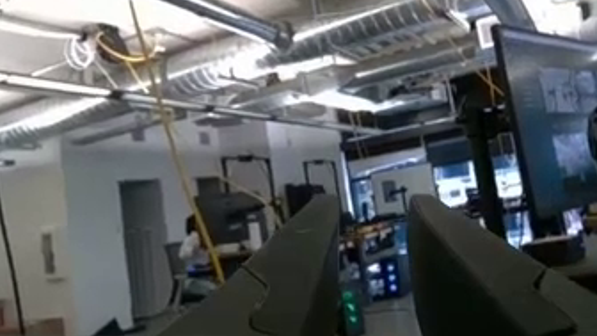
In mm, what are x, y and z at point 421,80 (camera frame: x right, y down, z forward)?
(1289, -907, 5887)

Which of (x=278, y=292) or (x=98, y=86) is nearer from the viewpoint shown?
(x=278, y=292)

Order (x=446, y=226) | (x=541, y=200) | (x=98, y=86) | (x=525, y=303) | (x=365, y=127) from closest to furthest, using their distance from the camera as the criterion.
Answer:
(x=525, y=303) → (x=446, y=226) → (x=541, y=200) → (x=98, y=86) → (x=365, y=127)

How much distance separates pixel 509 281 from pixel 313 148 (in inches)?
230.91

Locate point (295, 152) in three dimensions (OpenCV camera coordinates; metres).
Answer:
(-0.019, -0.171, 5.947)

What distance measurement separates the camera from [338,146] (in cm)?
589.8

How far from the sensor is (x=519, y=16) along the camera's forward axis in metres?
4.33

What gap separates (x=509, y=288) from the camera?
0.224ft

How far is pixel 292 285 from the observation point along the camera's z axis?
0.07 m

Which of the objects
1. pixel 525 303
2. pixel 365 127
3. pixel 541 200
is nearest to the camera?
pixel 525 303

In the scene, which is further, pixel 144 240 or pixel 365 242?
pixel 144 240

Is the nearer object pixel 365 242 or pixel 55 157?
pixel 365 242

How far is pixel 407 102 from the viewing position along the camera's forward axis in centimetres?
590.3

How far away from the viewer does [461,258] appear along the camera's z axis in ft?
0.26

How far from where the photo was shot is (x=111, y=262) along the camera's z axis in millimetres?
6241

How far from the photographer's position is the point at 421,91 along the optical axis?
5904 millimetres

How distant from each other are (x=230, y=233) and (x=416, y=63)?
2.40m

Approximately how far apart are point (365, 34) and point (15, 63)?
3.00 metres

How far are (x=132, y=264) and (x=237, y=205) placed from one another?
67.78 inches

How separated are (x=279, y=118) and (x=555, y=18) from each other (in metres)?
2.78

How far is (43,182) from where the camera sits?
6257 millimetres

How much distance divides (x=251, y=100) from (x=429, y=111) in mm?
1826

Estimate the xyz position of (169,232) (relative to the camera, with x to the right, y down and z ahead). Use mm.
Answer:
(-1388, 685, 6401)
